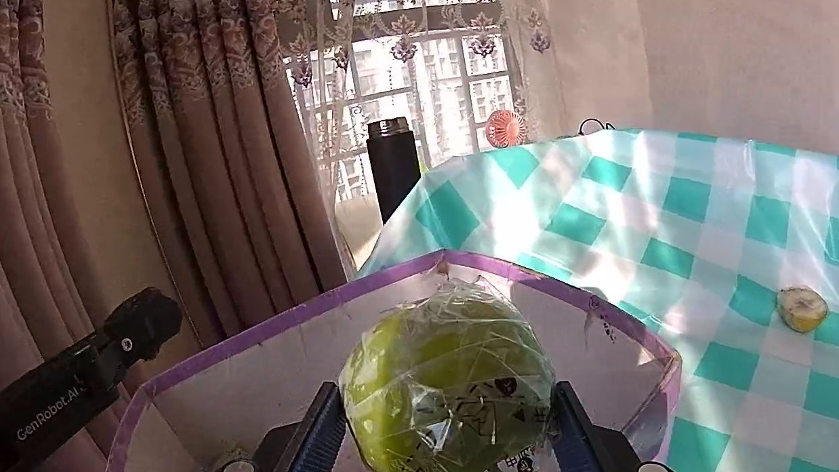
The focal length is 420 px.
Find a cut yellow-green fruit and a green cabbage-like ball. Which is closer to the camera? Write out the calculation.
Cut yellow-green fruit: pixel (802, 306), depth: about 31.9 cm
Green cabbage-like ball: pixel (448, 383), depth: about 9.3 cm
Depths: 9.3 < 31.9
Closer to the camera: green cabbage-like ball
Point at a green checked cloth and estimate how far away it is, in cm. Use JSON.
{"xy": [689, 230], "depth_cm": 44.7}
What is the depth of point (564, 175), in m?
0.496
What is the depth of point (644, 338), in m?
0.220
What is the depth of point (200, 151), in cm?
68.7
